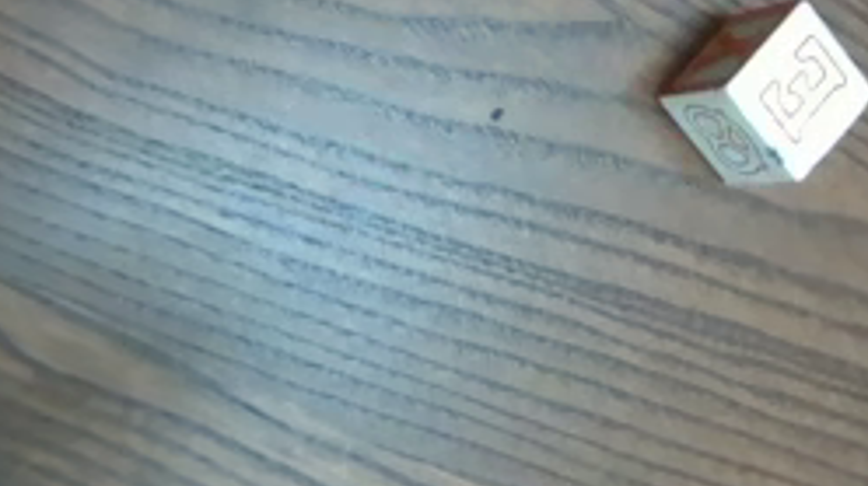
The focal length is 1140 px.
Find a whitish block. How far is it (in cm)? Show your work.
Location: (771, 92)
Edge pixels: (719, 33), (819, 159)
Apparent size = sqrt((819 - 719)**2 + (159 - 33)**2) = 161 px
Real size ~ 3.9 cm
Distance from the camera = focal length * real size / apparent size = 1140 * 3.9 / 161 = 27.6 cm
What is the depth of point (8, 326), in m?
0.25
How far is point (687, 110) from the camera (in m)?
0.28
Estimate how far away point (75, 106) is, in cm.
24.4
